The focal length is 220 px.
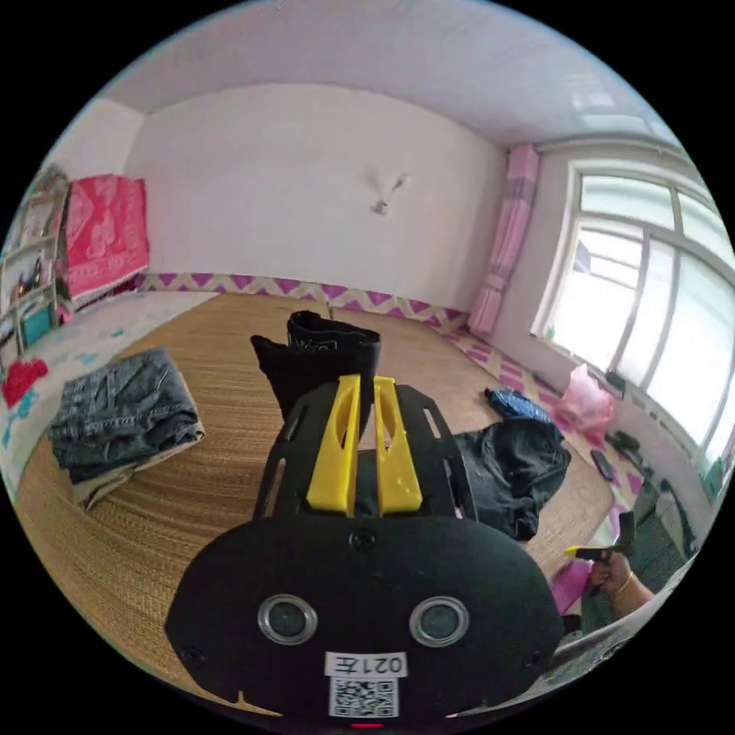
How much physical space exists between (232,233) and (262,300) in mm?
1024

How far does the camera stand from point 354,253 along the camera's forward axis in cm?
246.2

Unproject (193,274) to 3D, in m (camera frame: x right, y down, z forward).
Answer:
(-2.351, -1.331, 2.120)

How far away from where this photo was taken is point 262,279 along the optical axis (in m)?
2.391

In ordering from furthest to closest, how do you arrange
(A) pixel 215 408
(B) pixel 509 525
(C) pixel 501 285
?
(C) pixel 501 285
(A) pixel 215 408
(B) pixel 509 525

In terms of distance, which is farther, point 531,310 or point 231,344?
point 531,310

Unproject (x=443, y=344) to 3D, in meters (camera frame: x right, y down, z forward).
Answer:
(0.798, -0.329, 2.254)

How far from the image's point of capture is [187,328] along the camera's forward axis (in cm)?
125.8

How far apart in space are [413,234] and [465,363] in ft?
6.008

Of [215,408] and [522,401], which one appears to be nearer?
[215,408]

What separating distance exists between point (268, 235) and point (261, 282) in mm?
606

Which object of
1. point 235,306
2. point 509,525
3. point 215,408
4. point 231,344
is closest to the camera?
point 509,525

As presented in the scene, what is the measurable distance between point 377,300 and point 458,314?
4.272ft

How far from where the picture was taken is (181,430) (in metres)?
0.464

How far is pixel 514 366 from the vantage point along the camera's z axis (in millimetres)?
2229

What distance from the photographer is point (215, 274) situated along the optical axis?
221.2 centimetres

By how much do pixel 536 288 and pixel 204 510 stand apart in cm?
335.1

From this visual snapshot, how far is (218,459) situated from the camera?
0.543 m

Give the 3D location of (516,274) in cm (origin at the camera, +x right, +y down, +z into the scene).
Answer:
(198.4, -135.4, 235.3)

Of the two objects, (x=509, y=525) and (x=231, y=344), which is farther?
(x=231, y=344)

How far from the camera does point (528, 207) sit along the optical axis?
1893 mm

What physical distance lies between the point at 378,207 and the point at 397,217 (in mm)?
270

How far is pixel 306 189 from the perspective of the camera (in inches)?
76.98
